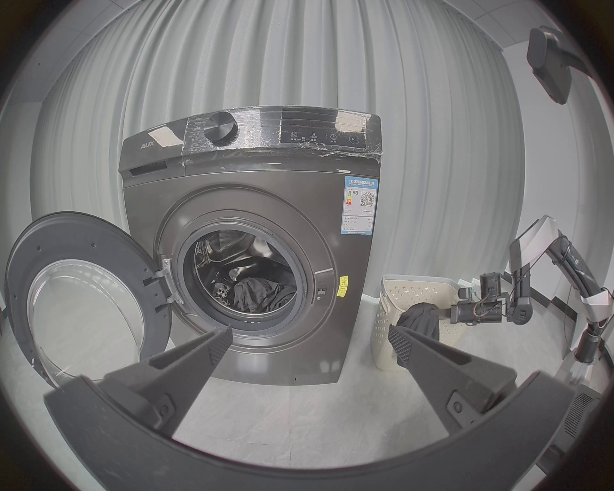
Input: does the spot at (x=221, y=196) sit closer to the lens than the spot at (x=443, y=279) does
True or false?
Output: True
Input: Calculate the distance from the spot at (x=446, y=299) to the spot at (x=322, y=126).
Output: The distance is about 88.4 centimetres.
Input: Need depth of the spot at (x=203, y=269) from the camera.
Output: Approximately 59.6 centimetres.
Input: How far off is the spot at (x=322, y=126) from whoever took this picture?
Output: Somewhere near 25.4 centimetres.
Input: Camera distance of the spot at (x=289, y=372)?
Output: Depth: 47.6 centimetres.
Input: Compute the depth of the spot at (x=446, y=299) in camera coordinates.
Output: I'd estimate 63.0 centimetres.
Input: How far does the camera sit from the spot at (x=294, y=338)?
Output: I'd say 42.2 centimetres.
